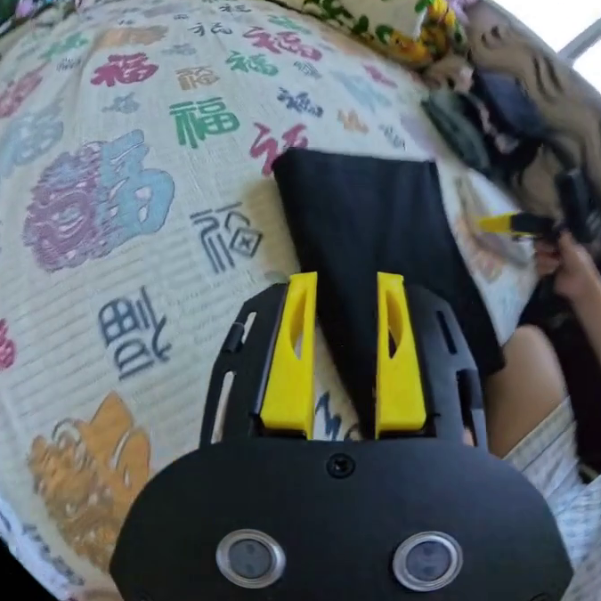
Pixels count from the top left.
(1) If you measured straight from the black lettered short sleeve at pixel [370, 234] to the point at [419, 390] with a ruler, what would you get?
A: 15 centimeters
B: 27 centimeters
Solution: B
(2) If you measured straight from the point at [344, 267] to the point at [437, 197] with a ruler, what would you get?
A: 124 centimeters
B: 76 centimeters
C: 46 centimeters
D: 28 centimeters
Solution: D
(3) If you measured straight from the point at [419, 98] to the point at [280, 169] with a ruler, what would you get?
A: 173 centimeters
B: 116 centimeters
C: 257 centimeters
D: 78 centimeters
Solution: D
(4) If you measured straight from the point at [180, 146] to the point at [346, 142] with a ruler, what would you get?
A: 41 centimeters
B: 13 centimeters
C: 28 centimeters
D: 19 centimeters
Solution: C
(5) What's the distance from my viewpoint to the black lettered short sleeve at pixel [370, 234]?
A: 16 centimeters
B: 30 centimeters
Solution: B
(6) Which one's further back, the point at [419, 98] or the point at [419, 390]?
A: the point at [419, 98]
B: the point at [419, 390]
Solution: A
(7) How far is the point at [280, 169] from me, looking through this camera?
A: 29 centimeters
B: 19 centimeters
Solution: A
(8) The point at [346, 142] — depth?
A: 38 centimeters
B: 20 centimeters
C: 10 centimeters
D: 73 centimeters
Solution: A
